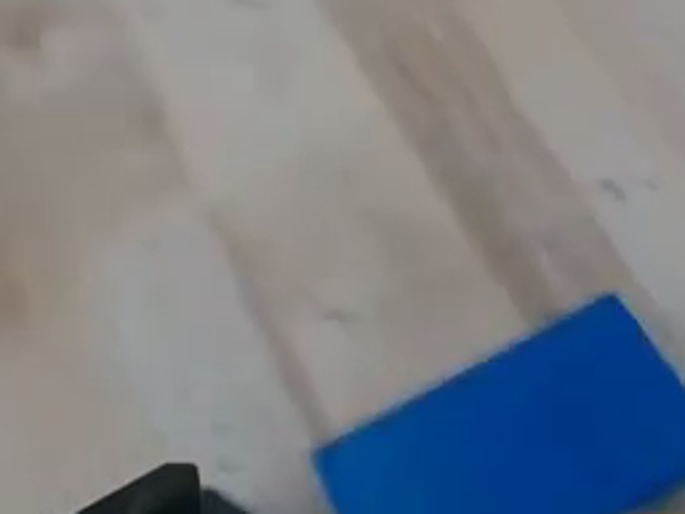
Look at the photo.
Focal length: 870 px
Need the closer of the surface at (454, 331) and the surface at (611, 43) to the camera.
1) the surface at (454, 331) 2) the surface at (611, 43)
1
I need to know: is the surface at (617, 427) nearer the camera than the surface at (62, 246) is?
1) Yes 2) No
1
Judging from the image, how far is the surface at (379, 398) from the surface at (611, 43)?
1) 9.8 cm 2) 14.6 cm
1
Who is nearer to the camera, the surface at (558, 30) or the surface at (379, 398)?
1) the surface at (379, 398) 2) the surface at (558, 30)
1
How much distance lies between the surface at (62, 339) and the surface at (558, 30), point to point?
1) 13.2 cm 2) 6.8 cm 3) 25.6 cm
1
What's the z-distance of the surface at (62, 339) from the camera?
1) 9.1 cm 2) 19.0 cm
2
